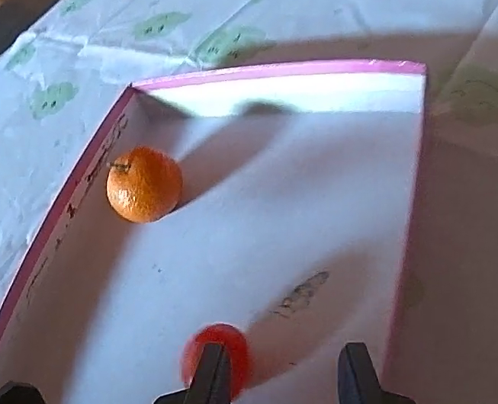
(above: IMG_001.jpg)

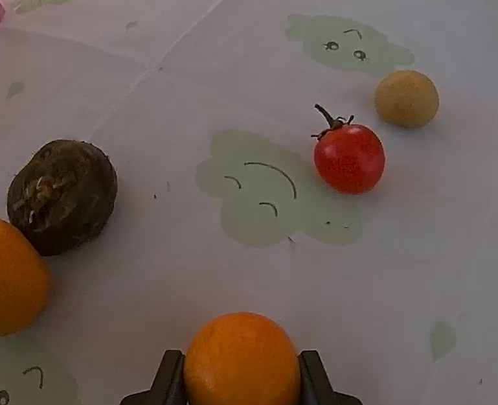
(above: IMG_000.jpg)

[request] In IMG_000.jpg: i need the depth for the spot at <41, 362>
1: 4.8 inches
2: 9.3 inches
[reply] 1
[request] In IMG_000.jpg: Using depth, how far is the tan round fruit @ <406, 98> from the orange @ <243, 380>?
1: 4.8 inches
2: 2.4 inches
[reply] 1
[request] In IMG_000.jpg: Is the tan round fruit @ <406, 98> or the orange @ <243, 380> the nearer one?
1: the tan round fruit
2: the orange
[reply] 2
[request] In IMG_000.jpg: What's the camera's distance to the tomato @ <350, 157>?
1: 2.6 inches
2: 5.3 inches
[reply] 2
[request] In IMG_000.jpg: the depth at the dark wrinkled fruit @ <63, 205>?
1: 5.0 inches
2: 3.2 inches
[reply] 1
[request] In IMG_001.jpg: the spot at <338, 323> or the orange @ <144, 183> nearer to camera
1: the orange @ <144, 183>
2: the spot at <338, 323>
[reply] 2
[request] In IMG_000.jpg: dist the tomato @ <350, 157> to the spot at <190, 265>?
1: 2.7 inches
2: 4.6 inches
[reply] 1
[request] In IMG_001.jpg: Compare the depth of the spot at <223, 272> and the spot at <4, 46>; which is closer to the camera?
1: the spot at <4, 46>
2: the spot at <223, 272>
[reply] 2
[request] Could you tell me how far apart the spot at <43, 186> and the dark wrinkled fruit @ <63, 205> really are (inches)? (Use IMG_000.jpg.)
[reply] 0.5 inches
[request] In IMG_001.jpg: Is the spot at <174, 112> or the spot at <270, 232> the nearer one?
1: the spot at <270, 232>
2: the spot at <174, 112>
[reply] 1
